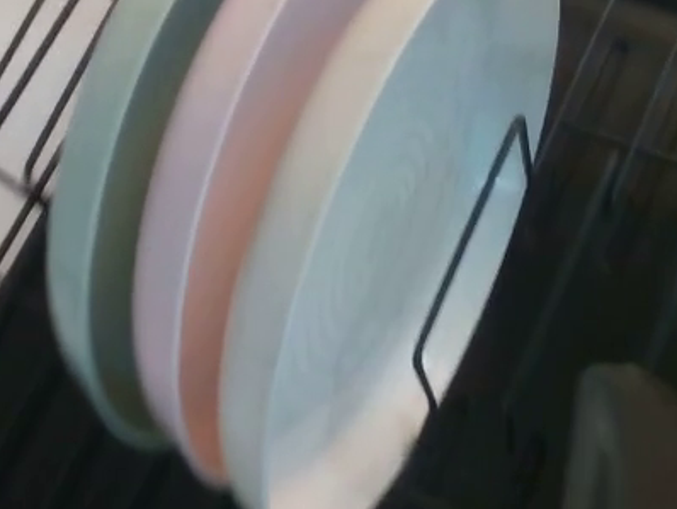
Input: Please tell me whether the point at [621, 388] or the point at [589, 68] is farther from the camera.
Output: the point at [589, 68]
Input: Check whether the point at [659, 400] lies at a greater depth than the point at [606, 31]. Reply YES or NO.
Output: NO
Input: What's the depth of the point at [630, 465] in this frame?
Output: 8.9 centimeters
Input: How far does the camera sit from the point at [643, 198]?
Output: 38.0 centimeters
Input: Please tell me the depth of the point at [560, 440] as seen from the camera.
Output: 36.7 centimeters
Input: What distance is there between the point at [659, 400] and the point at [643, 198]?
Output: 29.1 centimeters
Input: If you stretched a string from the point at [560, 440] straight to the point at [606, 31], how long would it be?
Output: 15.8 centimeters
